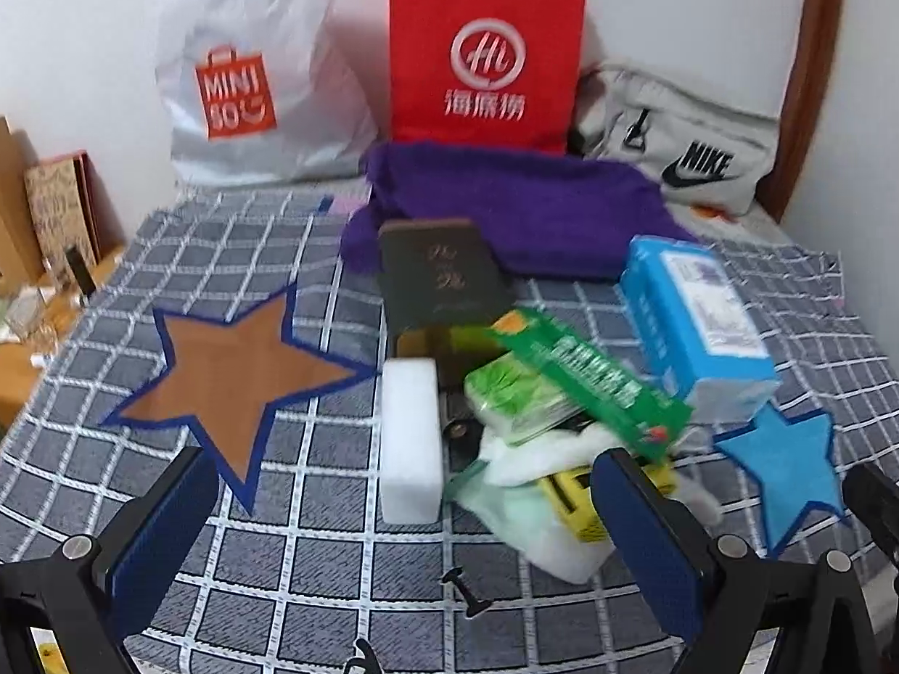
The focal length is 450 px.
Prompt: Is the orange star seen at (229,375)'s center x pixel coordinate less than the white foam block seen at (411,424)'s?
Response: Yes

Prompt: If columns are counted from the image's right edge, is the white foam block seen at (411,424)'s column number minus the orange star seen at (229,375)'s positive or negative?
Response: Negative

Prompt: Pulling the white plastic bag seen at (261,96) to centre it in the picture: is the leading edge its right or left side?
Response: Right

